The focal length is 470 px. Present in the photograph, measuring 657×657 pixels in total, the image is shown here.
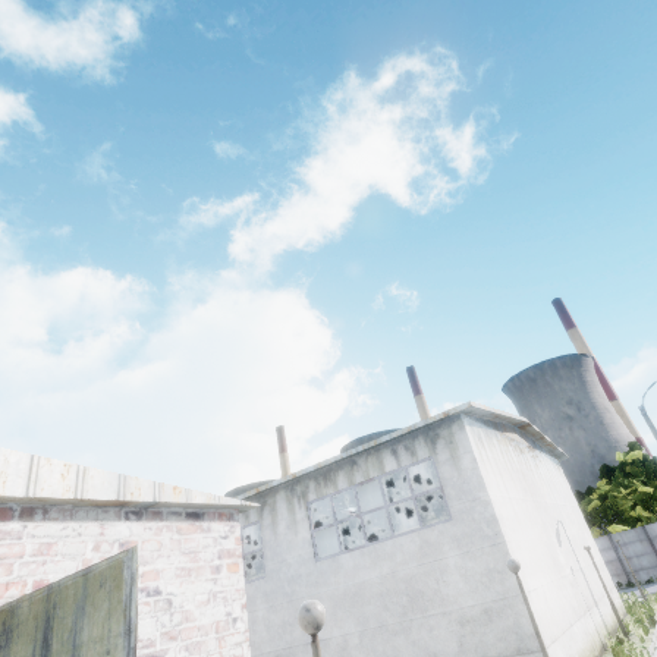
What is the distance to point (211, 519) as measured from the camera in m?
7.38

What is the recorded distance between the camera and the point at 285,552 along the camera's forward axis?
60.9ft

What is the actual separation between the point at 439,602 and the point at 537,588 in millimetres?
3035

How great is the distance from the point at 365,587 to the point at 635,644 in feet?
32.1

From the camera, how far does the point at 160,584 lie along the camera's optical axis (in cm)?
631

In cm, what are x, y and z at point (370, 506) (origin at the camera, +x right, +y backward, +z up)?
(225, -2487, -926)

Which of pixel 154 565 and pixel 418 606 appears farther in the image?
pixel 418 606

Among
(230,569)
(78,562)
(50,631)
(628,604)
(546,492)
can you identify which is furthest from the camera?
(628,604)

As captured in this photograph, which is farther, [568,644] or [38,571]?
[568,644]

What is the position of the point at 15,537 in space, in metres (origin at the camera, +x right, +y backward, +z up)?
(-3.29, -5.23, -2.21)

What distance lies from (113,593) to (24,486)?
2.64 metres

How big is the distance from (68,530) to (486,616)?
1271 centimetres

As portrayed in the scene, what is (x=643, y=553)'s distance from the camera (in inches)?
1494

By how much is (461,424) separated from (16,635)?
13.9 m

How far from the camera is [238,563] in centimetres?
744

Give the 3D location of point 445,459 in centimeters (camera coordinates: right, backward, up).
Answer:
(399, -1599, -444)

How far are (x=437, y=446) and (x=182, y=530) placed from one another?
11117 mm

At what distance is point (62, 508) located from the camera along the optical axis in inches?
225

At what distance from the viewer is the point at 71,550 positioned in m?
5.62

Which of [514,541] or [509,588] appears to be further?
[514,541]

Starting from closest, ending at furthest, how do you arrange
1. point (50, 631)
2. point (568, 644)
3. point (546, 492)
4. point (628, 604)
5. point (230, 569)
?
point (50, 631) → point (230, 569) → point (568, 644) → point (546, 492) → point (628, 604)

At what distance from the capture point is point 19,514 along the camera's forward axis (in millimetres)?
5352

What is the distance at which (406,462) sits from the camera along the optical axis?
660 inches
